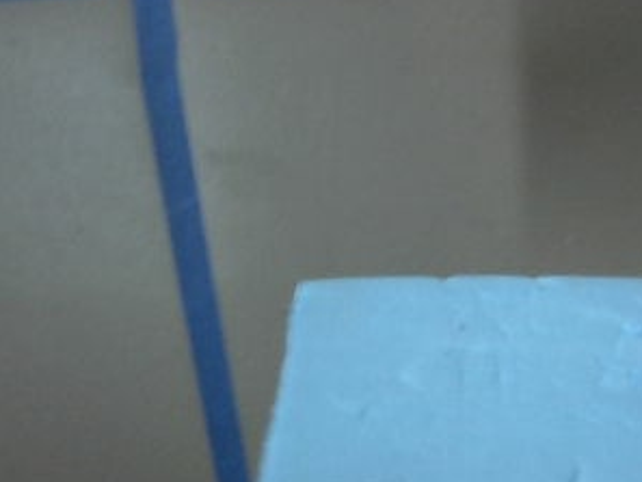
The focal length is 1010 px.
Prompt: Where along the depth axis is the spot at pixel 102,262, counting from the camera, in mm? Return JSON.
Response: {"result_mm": 281}

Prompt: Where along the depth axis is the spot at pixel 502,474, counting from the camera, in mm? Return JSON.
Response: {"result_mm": 118}

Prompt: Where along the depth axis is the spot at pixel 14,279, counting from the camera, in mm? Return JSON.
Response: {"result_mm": 286}

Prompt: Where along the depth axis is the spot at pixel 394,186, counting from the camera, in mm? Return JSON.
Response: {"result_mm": 262}

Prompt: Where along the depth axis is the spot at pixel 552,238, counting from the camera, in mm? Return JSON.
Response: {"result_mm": 262}

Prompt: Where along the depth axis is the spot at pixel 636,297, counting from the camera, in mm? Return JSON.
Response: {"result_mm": 153}

